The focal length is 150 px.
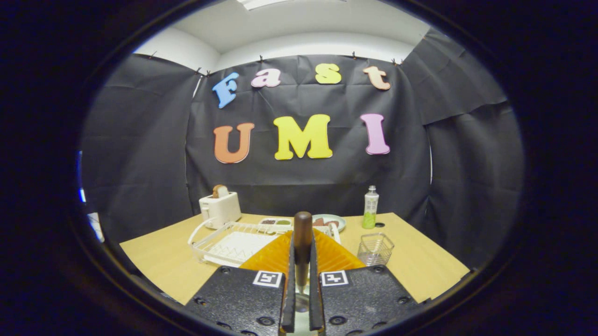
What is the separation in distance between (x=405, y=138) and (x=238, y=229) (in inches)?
44.64

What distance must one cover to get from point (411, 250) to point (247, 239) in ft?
1.906

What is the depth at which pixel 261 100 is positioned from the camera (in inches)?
34.63

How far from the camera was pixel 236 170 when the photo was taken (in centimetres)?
90.5

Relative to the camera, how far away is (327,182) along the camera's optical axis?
87.3 cm

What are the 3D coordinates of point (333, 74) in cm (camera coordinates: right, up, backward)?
(21.7, 81.1, -84.9)

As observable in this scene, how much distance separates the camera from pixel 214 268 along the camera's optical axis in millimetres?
278

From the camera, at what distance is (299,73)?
0.858 m

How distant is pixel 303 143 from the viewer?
34.68 inches

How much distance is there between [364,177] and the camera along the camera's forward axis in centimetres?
85.3

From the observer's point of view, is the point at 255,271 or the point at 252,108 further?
the point at 252,108

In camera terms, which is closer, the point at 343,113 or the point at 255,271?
the point at 255,271

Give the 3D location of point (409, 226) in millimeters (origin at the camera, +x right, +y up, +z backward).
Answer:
(479, -281, -504)

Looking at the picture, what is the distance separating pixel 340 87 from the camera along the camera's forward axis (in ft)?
2.790

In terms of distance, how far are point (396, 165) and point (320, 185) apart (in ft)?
1.706

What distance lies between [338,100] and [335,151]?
40.3 centimetres

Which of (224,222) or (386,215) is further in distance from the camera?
(386,215)
